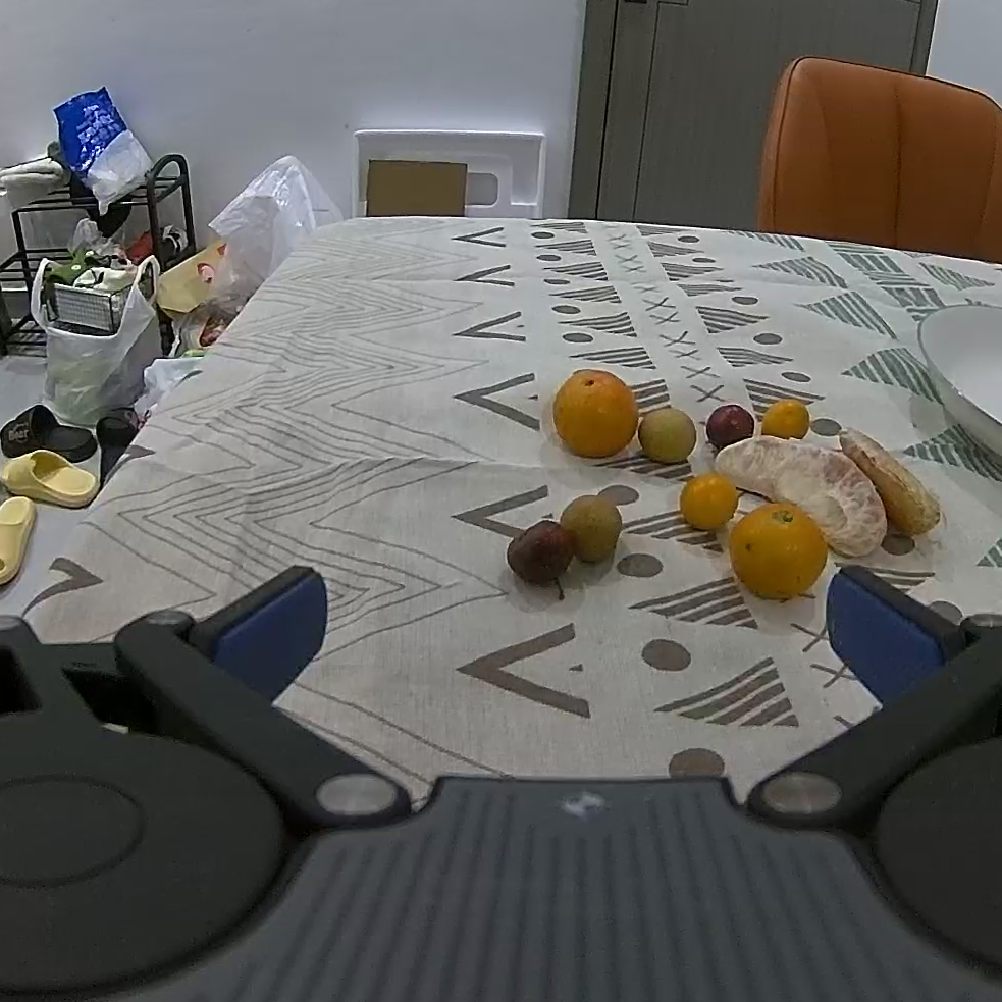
The camera sees the yellowish fruit at (x=779, y=551) at a depth of 28.4 cm.
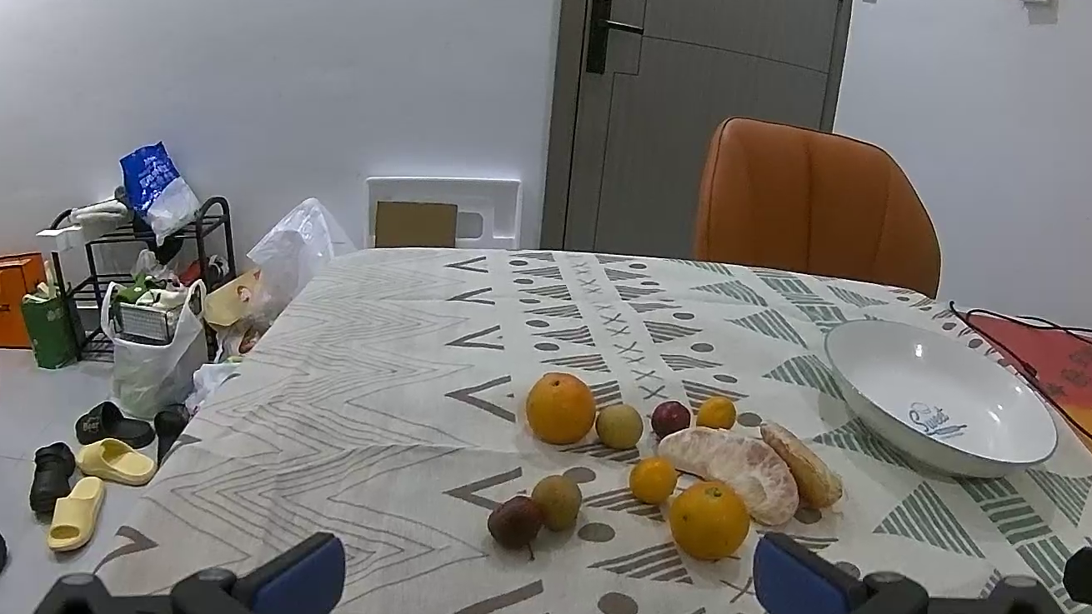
The camera sees the dark reddish fruit at (x=673, y=416) at a depth of 37.5 cm.
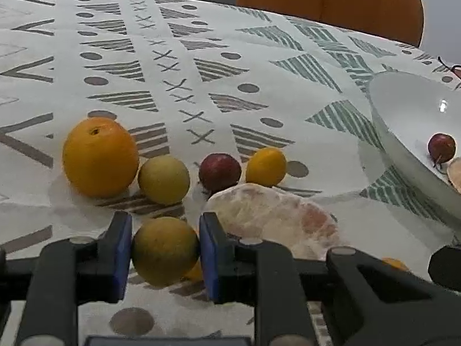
The camera sees the yellow-green fruit at (x=164, y=246) at a depth of 12.7 cm.
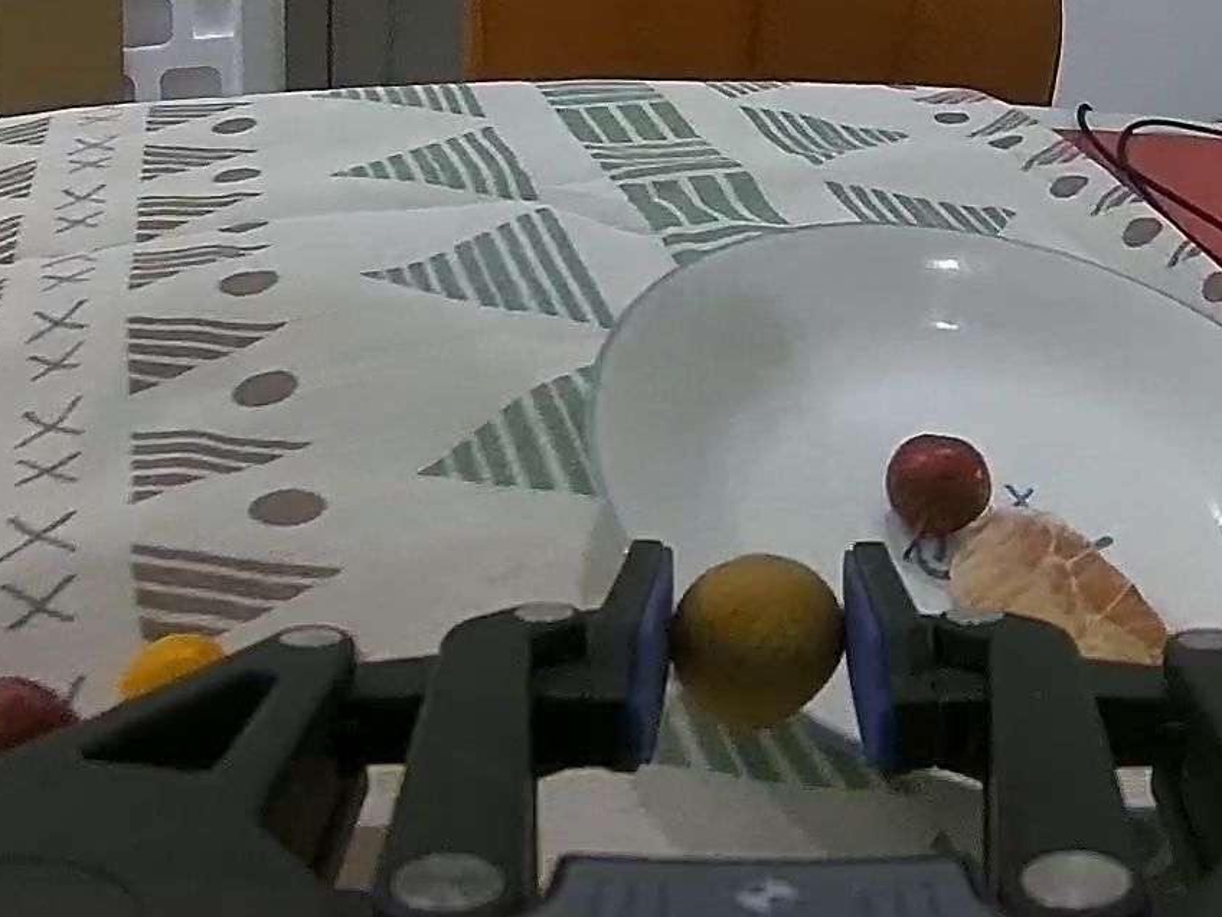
The camera sees the red fruit at (x=938, y=480) at a depth of 25.6 cm.
